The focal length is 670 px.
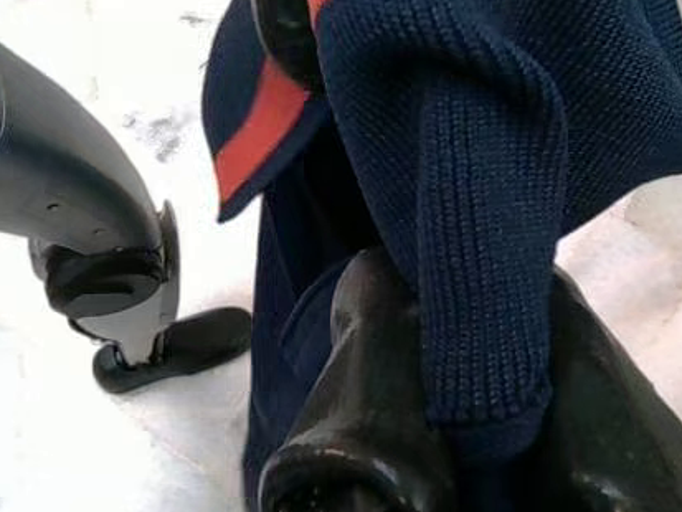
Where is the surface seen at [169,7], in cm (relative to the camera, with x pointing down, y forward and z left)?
(-38.0, 103.4, 26.1)

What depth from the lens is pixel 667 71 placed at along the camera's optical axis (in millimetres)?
69

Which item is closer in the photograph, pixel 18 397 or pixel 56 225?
pixel 56 225

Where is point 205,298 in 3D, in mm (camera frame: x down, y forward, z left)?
(53, 851, 169)

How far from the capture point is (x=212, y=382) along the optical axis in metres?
0.80

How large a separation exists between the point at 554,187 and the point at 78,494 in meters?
0.80

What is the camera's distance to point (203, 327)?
2.603 ft

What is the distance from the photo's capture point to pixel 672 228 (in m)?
0.89

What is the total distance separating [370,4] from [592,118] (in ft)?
0.09

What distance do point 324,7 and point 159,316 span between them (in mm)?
519

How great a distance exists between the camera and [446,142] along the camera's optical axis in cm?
6.1

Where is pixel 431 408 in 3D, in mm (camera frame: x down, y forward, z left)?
(14, 60, -8)

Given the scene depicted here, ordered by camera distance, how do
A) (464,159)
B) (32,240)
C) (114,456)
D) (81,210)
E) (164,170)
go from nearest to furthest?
(464,159) < (81,210) < (32,240) < (114,456) < (164,170)

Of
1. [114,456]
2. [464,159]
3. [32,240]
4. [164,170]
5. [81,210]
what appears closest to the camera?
[464,159]

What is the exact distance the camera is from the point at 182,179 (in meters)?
0.92

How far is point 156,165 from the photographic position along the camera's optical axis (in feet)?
3.05

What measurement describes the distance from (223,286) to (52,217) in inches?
19.42

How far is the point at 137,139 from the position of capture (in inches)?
37.18

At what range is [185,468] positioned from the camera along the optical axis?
757mm

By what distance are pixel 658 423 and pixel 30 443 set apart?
0.83 meters

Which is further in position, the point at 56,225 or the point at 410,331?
the point at 56,225

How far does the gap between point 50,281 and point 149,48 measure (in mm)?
665

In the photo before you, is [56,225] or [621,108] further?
[56,225]
